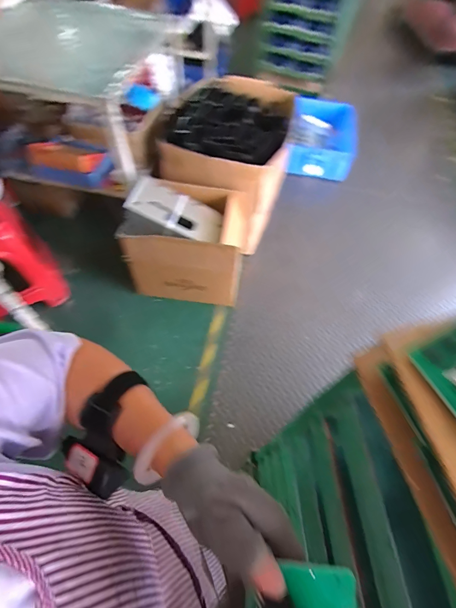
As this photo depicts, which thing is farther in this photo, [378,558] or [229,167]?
[229,167]

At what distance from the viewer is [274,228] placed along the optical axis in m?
2.044

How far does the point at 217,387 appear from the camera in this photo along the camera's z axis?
1332 mm

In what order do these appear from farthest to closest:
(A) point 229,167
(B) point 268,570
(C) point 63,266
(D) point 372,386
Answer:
1. (C) point 63,266
2. (A) point 229,167
3. (D) point 372,386
4. (B) point 268,570

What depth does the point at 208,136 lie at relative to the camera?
1378 millimetres

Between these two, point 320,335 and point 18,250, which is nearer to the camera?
point 18,250

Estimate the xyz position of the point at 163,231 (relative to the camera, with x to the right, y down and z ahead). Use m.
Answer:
(-0.256, -0.291, 1.281)

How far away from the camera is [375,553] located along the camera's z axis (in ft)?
1.077

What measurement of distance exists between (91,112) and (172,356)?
1.042 meters

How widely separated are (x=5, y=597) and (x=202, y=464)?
0.129 meters

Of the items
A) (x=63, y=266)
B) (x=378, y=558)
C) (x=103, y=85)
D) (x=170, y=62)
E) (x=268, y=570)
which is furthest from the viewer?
(x=170, y=62)

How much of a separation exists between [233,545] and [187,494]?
0.148ft

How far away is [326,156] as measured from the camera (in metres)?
1.996

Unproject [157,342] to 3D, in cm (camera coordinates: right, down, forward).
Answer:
(-31.1, 16.9, 141.2)

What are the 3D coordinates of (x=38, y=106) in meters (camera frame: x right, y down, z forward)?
(-0.753, -0.783, 1.274)

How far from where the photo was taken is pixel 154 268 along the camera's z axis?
4.392 ft

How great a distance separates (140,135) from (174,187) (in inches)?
10.24

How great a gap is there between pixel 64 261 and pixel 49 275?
0.180 m

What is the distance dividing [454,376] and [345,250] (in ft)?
6.157

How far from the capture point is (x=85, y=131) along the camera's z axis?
1413 millimetres

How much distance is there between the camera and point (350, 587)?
198 millimetres

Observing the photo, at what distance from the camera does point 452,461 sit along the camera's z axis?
19.2cm
